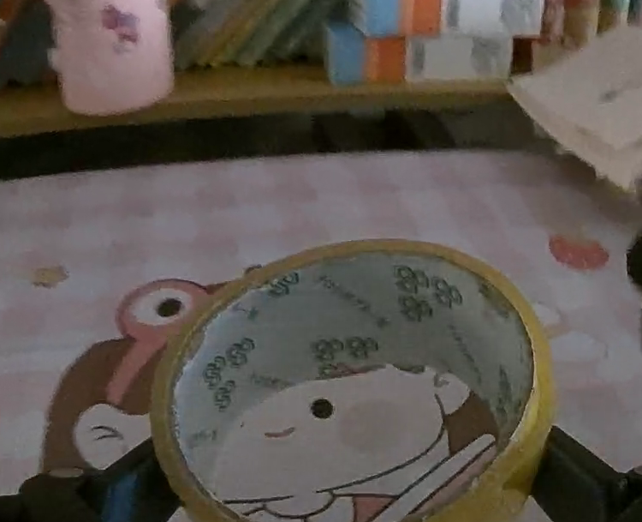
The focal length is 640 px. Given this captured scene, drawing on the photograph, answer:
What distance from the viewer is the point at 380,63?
471 mm

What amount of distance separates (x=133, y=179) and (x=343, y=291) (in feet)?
1.042

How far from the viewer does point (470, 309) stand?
5.73 inches

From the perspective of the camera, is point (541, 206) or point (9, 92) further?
point (9, 92)

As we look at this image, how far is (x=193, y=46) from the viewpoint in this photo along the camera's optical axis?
50.1 centimetres

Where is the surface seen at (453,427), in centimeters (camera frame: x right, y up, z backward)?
(5.4, -6.8, -25.3)

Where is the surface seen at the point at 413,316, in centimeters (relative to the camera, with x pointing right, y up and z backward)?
(2.3, -1.4, -15.8)

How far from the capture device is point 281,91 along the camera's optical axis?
1.555 feet

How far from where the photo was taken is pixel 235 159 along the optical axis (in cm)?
45.9

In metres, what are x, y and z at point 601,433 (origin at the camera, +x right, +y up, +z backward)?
(0.118, -0.073, -0.246)

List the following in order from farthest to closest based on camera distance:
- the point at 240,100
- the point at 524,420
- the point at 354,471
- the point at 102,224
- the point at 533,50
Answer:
the point at 533,50, the point at 240,100, the point at 102,224, the point at 354,471, the point at 524,420

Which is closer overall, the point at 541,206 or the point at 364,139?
the point at 541,206

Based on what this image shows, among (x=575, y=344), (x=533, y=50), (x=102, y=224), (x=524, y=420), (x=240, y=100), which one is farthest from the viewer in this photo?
(x=533, y=50)

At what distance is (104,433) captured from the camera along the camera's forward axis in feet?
0.822

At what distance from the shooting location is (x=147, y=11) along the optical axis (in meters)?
0.414

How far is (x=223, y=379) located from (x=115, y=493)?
50 millimetres

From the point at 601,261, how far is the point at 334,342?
0.813ft

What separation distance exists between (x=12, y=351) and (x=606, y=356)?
29.2 cm

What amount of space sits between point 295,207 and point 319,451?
0.630 feet

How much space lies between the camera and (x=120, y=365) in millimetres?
284

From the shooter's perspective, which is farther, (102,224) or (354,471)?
(102,224)

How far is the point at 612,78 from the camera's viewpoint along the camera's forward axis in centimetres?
40.1

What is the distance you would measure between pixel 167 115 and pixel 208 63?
76mm
